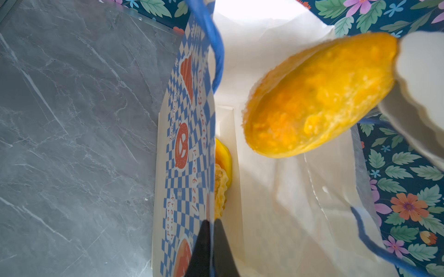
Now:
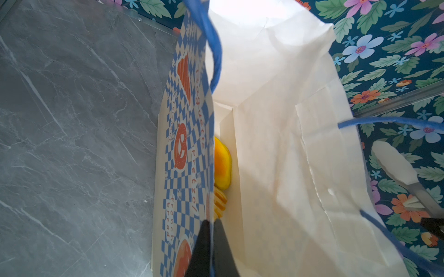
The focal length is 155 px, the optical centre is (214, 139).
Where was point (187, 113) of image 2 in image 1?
[189, 113]
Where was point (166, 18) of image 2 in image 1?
[167, 17]
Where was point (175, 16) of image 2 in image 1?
[176, 15]
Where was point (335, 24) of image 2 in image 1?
[335, 24]
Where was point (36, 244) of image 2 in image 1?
[38, 241]
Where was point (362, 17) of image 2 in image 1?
[362, 17]
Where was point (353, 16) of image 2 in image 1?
[352, 15]
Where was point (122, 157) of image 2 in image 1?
[123, 155]
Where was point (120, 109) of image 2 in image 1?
[120, 108]
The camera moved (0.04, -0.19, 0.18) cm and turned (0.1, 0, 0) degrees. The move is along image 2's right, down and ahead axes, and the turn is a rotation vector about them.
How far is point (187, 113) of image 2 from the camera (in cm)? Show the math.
Same point in image 1: (189, 113)
Lens distortion: small
With the camera's turn undone = (189, 113) rotated by (-0.1, 0, 0) degrees = (189, 113)
Disparity in x = 189 - 187 = 2 px, too small to triangulate
Estimated depth ≈ 11.3 cm
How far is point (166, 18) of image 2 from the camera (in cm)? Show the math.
Same point in image 1: (167, 17)
Lens distortion: small, but non-square pixels can throw off triangulation
Estimated depth ≈ 41.0 cm
